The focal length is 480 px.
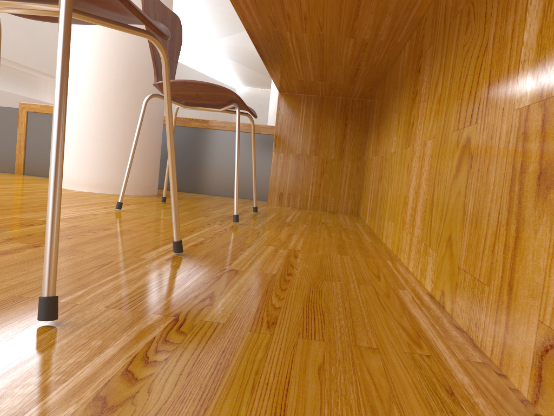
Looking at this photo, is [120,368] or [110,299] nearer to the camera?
[120,368]

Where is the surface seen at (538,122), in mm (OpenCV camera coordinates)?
(235, -77, 432)

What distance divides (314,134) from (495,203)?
6.08ft

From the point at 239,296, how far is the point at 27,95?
187 inches

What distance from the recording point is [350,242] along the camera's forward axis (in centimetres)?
125

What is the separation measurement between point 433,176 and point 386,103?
2.98 feet

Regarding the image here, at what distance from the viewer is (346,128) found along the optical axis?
2.32 meters

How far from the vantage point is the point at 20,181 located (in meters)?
2.21

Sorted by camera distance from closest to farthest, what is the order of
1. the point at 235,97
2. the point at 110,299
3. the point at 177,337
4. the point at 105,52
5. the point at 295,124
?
1. the point at 177,337
2. the point at 110,299
3. the point at 235,97
4. the point at 105,52
5. the point at 295,124

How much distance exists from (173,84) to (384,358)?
1.18 metres

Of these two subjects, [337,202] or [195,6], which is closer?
[337,202]

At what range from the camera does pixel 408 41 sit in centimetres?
130

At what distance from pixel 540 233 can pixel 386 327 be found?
8.3 inches

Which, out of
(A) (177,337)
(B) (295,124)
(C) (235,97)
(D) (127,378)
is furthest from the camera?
(B) (295,124)

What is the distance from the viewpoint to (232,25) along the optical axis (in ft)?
26.4

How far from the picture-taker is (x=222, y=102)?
1530 mm

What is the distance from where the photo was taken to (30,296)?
53 cm

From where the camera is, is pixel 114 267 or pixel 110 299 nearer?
pixel 110 299

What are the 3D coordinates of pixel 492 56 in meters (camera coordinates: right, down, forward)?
(0.26, -0.18, 0.58)

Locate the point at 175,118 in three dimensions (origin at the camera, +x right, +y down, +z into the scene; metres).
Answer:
(-0.38, -0.33, 1.77)

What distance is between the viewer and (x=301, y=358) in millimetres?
433

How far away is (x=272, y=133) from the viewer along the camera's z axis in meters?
2.60

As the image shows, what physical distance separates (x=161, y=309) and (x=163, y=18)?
1.36 metres
